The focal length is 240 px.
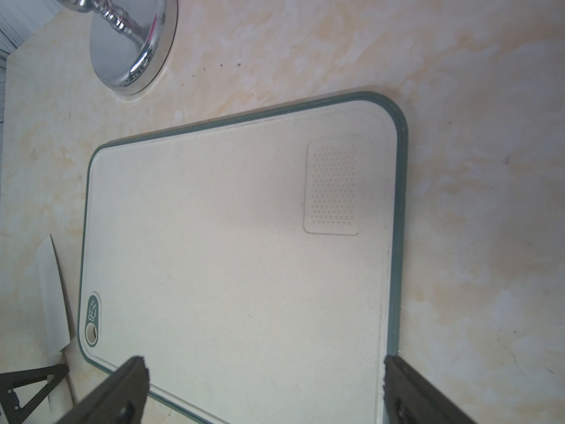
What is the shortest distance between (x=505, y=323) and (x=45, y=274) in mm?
578

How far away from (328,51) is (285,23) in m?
0.056

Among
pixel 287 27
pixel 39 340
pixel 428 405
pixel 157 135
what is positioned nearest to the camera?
pixel 428 405

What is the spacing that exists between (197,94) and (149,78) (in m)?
0.085

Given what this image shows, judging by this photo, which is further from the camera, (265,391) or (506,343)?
(265,391)

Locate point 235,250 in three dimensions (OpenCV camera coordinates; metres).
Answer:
(-0.046, 0.035, 0.226)

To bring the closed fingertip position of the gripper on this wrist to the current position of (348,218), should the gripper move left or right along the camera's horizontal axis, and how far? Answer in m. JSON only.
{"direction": "right", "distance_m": 0.056}

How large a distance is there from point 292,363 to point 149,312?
179 mm

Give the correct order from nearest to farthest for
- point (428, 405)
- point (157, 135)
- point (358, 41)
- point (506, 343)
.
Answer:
1. point (428, 405)
2. point (506, 343)
3. point (358, 41)
4. point (157, 135)

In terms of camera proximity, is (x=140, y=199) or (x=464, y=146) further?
(x=140, y=199)

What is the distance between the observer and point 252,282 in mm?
217

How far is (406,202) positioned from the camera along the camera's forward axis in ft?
0.587

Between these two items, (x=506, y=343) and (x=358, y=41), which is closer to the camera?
(x=506, y=343)

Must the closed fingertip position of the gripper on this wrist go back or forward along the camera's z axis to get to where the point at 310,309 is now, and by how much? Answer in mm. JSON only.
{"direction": "forward", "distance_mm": 101}

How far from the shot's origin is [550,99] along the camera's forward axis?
0.510ft

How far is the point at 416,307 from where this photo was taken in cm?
17.1

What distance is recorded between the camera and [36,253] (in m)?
0.390

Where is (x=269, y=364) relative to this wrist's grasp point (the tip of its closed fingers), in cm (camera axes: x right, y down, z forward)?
(-0.7, 7.2, 11.1)

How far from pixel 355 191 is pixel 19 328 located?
0.616m

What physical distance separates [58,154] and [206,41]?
326mm

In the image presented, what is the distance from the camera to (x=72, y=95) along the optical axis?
373mm

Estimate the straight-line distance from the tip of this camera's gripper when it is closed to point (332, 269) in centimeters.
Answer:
10.7

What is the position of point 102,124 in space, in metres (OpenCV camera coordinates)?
(-0.264, -0.120, 0.335)

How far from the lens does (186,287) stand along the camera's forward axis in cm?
24.7

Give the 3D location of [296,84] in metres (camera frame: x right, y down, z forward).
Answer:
(0.012, -0.107, 0.220)

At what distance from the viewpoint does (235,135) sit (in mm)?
237

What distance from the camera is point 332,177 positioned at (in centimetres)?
19.7
